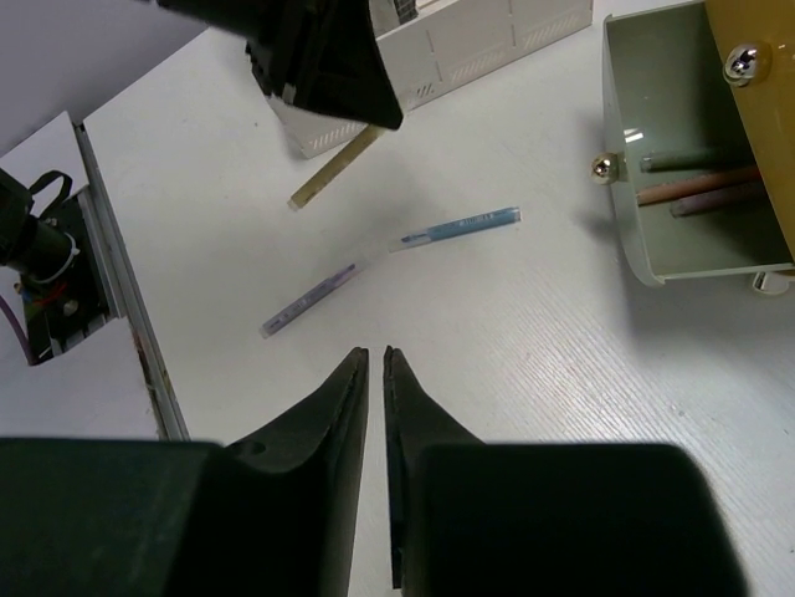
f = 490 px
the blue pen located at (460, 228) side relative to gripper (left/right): Right.
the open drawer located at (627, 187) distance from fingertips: 0.241 meters.
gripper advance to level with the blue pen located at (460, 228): 0.243 meters.
